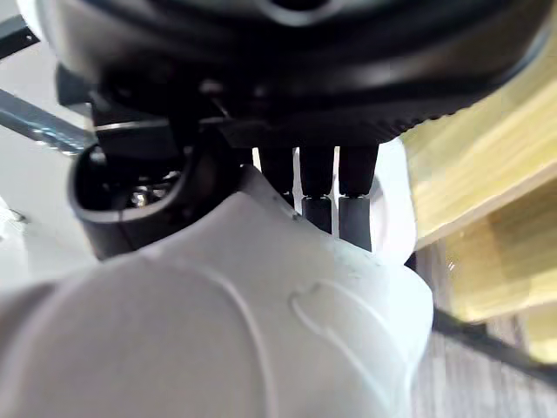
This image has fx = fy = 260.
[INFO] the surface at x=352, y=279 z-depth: 8.1 cm
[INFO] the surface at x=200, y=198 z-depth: 6.4 cm
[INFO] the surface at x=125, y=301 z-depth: 5.5 cm
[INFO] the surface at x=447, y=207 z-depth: 26.7 cm
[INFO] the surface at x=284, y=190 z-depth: 11.8 cm
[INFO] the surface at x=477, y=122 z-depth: 28.2 cm
